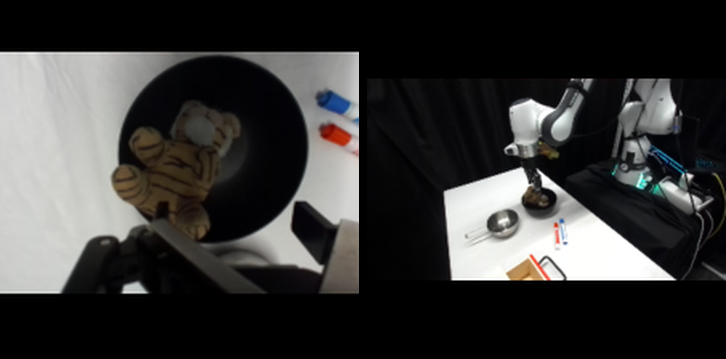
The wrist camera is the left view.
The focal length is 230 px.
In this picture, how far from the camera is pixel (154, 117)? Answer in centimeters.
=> 24.0 centimeters
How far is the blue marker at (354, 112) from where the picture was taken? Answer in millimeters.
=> 244 millimeters
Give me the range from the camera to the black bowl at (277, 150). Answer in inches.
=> 9.5 inches
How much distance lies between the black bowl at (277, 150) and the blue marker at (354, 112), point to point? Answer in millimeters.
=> 95 millimeters
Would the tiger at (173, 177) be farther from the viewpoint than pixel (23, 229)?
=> No
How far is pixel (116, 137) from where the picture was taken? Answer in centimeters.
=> 27.3 centimeters
